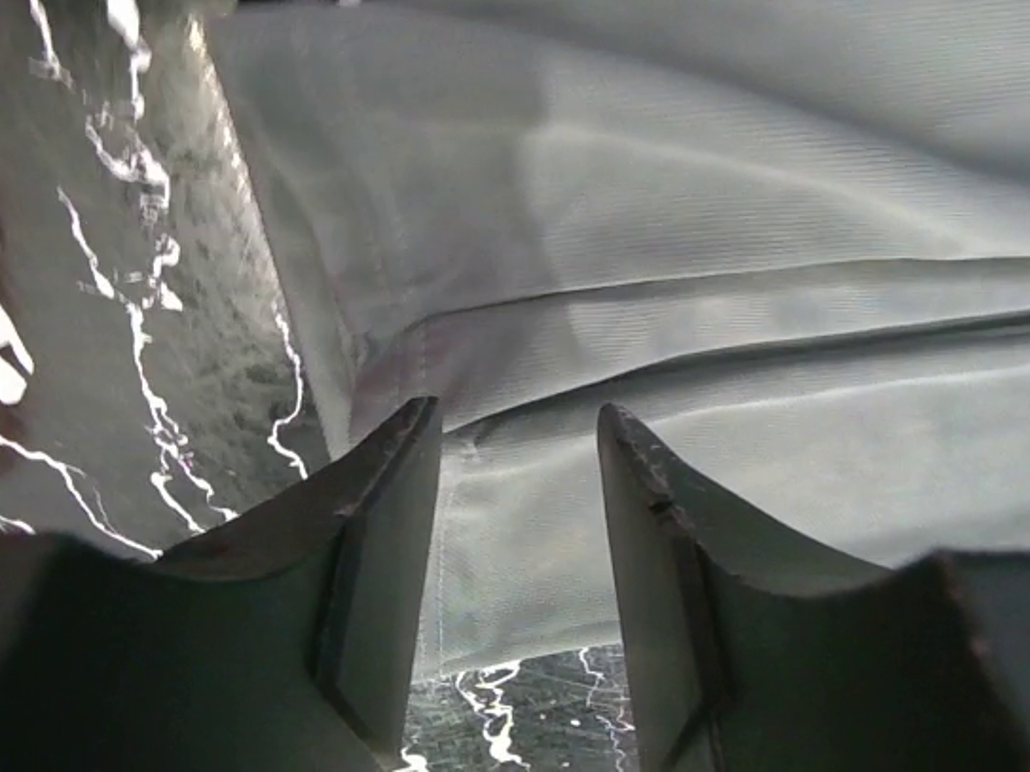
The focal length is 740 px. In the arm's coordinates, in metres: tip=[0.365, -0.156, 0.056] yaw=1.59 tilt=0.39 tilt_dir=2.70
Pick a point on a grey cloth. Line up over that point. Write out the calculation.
Grey cloth: pixel (788, 202)
Going straight down, the gripper lands at: (493, 329)
Offset right in the picture ≈ 0.070 m
Offset up in the picture ≈ 0.031 m
Picture right, in the arm's axes = (cos(yaw), sin(yaw)) = (cos(1.59), sin(1.59)) = (-0.019, 1.000)
Picture up, in the arm's axes = (-sin(yaw), cos(yaw)) = (-1.000, -0.019)
Move = offset right · picture right + offset up · picture up = 0.070 · (-0.019, 1.000) + 0.031 · (-1.000, -0.019) = (-0.032, 0.069) m
Target = tip + move = (0.365, -0.156) + (-0.032, 0.069) = (0.333, -0.087) m
Distance to move = √((-0.032)² + 0.069²) = 0.076 m
Lined up before moving (within 0.02 m)? 0.076 ≥ 0.02, so no
